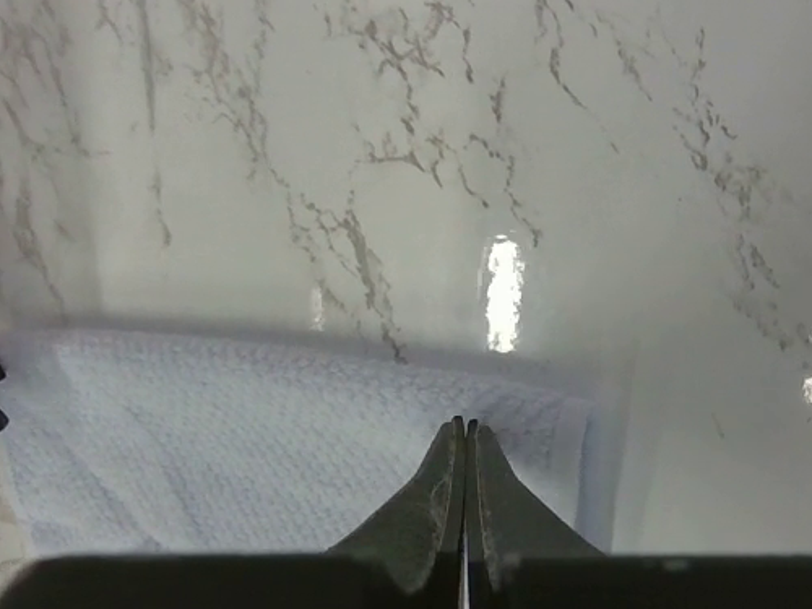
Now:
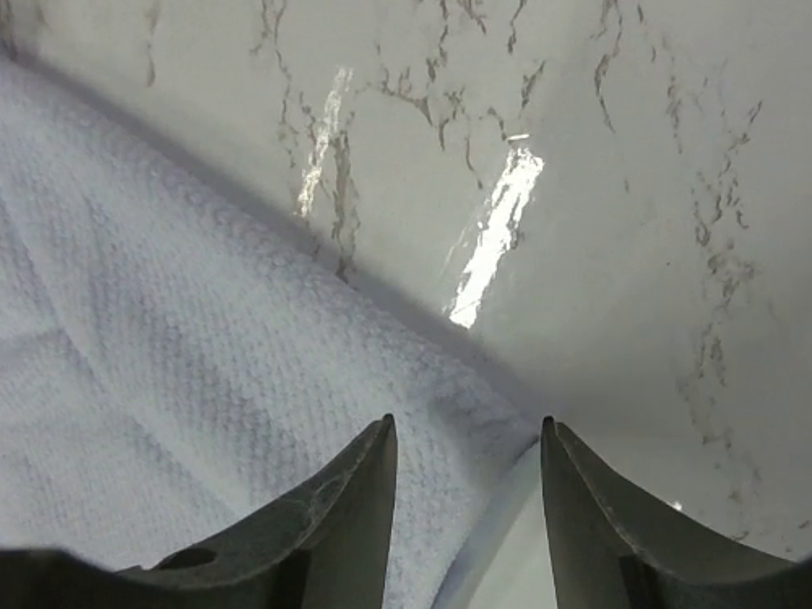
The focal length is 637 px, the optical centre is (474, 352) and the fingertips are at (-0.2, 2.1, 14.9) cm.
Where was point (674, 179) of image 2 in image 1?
[655, 124]
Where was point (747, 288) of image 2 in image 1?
[760, 188]
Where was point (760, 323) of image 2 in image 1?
[786, 215]
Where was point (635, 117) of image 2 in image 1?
[599, 87]
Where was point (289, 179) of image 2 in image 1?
[314, 273]
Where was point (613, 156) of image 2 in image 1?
[593, 128]
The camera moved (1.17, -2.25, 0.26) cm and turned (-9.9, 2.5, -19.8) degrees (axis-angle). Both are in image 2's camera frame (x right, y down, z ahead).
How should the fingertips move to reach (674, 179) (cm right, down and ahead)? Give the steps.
In image 1: (655, 124)
Lens distortion: small
Without the rotation = (655, 124) rotated by (9.9, -2.5, 19.8) degrees = (727, 74)
Disparity in y = 74 − 179 = -105 px
Pixels from centre = 74 − 352 = -278 px
Depth = (focal length × move down − pixels from centre × move ahead) / disparity = (637 × (-2.25) − (-278) × 0.26) / (-105) = (-1433.25 − (-72.28)) / (-105) = -1360.97 / (-105) = 13.0 cm
Right of the camera = (x − centre x) × depth / focal length = (674 − 474) × 13.0 / 637 = 4.1 cm
Down from the camera = (y − centre y) × depth / focal length = (179 − 352) × 13.0 / 637 = -3.5 cm
Offset = (right, down, depth) − fingertips = (4.1, -3.5, 13.0) − (-0.2, 2.1, 14.9) = (4.3, -5.6, -1.9) cm
Between the fingers? no
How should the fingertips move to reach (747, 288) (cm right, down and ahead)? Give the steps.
In image 1: (760, 188)
Lens distortion: small
Without the rotation = (760, 188) rotated by (9.9, -2.5, 19.8) degrees = (798, 179)
Disparity in y = 179 − 288 = -109 px
Pixels from centre = 179 − 352 = -173 px
Depth = (focal length × move down − pixels from centre × move ahead) / disparity = (637 × (-2.25) − (-173) × 0.26) / (-109) = (-1433.25 − (-44.98)) / (-109) = -1388.27 / (-109) = 12.7 cm
Right of the camera = (x − centre x) × depth / focal length = (747 − 474) × 12.7 / 637 = 5.4 cm
Down from the camera = (y − centre y) × depth / focal length = (288 − 352) × 12.7 / 637 = -1.3 cm
Offset = (right, down, depth) − fingertips = (5.4, -1.3, 12.7) − (-0.2, 2.1, 14.9) = (5.6, -3.4, -2.2) cm
Between the fingers? no
